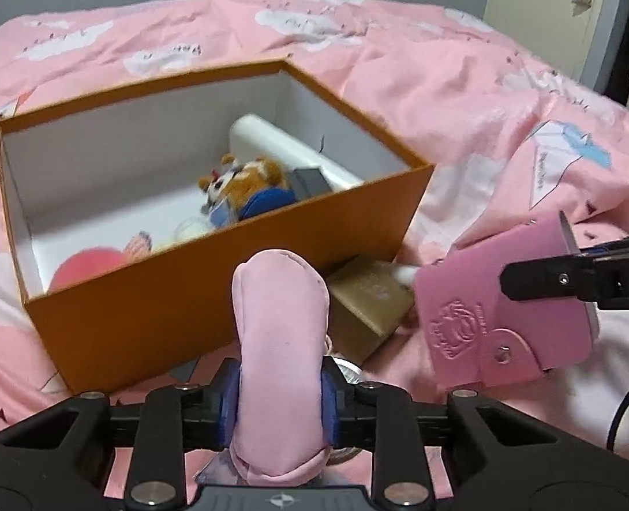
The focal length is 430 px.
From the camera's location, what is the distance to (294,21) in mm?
848

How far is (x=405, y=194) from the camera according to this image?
0.325m

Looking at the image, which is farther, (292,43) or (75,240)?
(292,43)

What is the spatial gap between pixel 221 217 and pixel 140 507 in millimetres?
257

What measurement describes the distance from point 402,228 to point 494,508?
1.037 ft

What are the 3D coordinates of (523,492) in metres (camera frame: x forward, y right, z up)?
(0.055, 0.034, -0.037)

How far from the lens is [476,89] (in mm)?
545

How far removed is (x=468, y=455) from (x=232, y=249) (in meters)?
0.191

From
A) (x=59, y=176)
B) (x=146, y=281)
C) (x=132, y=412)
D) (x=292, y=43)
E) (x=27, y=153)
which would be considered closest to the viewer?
(x=132, y=412)

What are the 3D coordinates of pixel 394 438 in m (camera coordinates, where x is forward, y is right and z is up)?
(0.079, 0.016, -0.036)

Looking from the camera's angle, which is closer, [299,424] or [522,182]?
[299,424]

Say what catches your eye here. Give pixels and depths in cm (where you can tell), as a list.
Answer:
- pink cloth pouch [282, 336]: 13.8 cm
- plush toy [244, 180]: 31.3 cm
- white roll [279, 143]: 40.5 cm
- open orange box [221, 284]
- red ball [86, 267]
- gold box [371, 301]: 30.5 cm

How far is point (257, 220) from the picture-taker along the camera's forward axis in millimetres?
241

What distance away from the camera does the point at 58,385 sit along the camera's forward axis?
25.2 centimetres

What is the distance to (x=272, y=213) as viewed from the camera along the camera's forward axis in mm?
246

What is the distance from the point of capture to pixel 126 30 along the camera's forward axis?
0.721 meters

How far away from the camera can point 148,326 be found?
0.242m

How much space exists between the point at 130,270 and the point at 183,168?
0.260m
